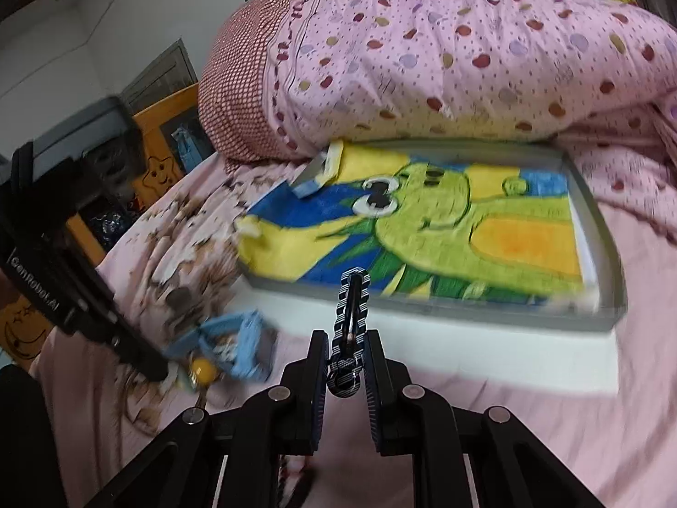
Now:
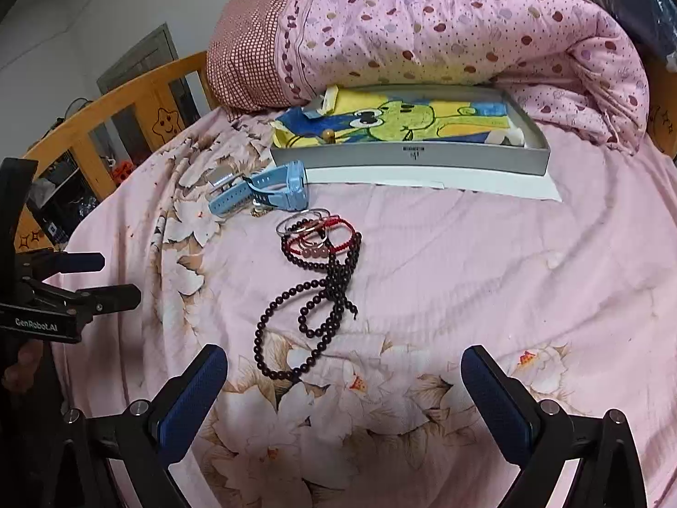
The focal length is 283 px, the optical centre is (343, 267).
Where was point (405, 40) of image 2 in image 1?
[431, 80]
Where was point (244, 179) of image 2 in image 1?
[195, 326]
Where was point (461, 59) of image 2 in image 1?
[512, 112]
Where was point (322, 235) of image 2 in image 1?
hidden
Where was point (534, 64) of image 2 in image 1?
[606, 115]
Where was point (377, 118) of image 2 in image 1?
[390, 197]
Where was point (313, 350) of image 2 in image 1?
out of view
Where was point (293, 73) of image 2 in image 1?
[285, 123]
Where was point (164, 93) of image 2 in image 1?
[156, 137]
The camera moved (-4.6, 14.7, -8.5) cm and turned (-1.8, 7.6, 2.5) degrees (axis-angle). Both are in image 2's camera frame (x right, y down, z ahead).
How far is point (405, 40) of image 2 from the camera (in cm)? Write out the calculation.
Same point in image 1: (431, 80)
Lens distortion: too large to triangulate
Estimated depth ≈ 32.6 cm
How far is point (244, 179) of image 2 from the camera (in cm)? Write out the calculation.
Same point in image 1: (195, 326)
Lens distortion: too large to triangulate
Estimated depth ≈ 28.7 cm
